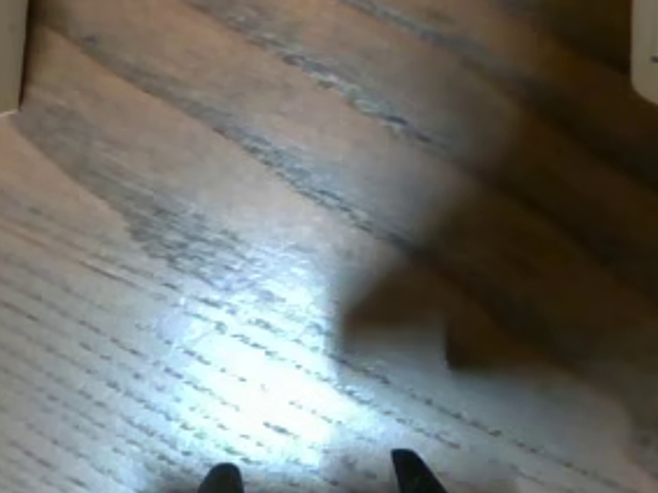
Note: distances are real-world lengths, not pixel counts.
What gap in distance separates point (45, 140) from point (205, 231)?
0.098 ft

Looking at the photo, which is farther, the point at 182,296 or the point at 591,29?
the point at 182,296

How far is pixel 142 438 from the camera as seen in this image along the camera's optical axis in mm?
128

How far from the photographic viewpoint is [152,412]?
0.126 metres

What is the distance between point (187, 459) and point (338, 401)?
30 mm

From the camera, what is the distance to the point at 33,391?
0.131 m

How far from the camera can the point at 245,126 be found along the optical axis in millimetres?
110

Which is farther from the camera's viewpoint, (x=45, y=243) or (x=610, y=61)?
(x=45, y=243)

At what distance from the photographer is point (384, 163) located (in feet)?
0.351

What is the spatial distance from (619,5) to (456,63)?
0.021 meters

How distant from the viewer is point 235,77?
10.9 centimetres

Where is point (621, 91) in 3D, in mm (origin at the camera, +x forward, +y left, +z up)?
(98, -37, 20)

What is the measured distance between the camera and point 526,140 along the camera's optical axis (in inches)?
4.02

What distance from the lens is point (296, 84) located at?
0.351 feet

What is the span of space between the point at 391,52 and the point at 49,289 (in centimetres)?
6.8

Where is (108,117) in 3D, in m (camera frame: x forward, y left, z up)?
(0.114, 0.034, 0.020)

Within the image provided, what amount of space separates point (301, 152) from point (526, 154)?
0.031 metres

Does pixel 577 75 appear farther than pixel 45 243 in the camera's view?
No

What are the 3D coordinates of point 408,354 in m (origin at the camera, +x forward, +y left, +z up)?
(0.113, -0.012, -0.016)

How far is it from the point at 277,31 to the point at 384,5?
15 mm

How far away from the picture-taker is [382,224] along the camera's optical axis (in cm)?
10.9
